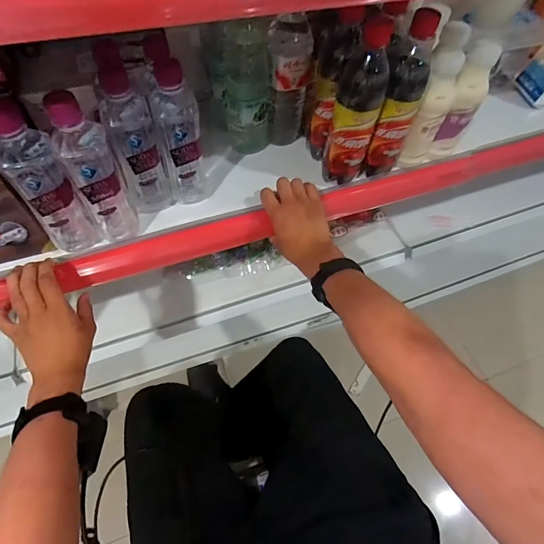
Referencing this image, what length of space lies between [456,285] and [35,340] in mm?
1387

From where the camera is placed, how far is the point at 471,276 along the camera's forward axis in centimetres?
133.3

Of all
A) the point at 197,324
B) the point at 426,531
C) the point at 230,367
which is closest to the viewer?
the point at 426,531

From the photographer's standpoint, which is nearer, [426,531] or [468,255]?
[426,531]

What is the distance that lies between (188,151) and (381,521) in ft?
1.756

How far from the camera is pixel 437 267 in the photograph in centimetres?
135.4

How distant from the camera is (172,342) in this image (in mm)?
1003

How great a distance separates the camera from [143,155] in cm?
43.8

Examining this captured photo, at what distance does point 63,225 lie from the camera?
0.438m

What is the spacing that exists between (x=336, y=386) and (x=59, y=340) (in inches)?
16.99

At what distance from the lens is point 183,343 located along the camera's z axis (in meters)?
1.015

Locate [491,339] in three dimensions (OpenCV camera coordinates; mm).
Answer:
(844, 258, 1384)

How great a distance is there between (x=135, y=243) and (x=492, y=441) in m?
0.467

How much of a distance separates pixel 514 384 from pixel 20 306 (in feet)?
5.419

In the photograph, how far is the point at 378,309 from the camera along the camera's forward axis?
342 mm

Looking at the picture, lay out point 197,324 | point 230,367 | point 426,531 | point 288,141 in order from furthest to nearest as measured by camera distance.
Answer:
point 230,367 → point 197,324 → point 288,141 → point 426,531

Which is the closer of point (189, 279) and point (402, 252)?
point (189, 279)

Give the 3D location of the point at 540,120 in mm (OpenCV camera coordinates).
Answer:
(540, -305, 712)

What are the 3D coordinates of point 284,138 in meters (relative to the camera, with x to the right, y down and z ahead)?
(0.021, -0.234, 0.613)

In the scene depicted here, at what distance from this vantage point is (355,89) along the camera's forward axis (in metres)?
0.439

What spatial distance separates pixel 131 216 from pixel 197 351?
0.641m

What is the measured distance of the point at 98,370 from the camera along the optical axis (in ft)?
3.107

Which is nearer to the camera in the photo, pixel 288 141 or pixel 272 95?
pixel 272 95
